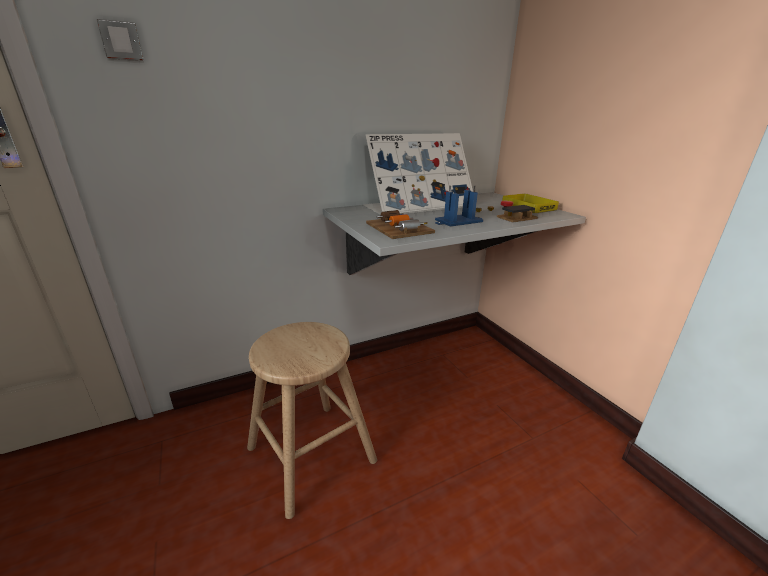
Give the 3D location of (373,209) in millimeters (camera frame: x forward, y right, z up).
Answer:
(1404, -40, 300)

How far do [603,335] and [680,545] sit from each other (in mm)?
652

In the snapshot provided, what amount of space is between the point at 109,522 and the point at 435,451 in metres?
1.006

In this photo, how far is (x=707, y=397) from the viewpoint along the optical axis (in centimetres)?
101.9

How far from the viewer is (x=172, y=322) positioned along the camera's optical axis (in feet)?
4.385

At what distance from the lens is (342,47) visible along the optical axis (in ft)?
4.054

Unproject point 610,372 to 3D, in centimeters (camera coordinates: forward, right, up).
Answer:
(139.7, 86.0, -32.1)

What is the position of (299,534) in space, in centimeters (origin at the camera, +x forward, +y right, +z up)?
(103.6, -23.8, -69.4)

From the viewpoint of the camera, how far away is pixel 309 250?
1.465 m

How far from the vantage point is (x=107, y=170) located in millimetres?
1084

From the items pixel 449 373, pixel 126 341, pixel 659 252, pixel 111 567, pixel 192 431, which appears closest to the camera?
pixel 111 567

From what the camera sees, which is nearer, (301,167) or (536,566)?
(536,566)

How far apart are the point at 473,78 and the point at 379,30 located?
44.3cm

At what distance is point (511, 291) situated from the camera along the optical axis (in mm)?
1789

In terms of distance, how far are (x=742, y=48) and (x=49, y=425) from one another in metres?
2.358

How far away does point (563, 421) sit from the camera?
4.696 feet

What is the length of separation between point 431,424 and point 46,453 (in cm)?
135.5

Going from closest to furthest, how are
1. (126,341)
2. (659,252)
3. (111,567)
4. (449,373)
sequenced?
(111,567)
(659,252)
(126,341)
(449,373)

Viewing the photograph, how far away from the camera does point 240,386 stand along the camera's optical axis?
1.551m

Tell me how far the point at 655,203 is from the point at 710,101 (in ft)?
0.949

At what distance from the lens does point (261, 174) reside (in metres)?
1.277

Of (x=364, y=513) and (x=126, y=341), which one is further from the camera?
(x=126, y=341)

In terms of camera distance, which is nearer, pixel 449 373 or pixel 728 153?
pixel 728 153
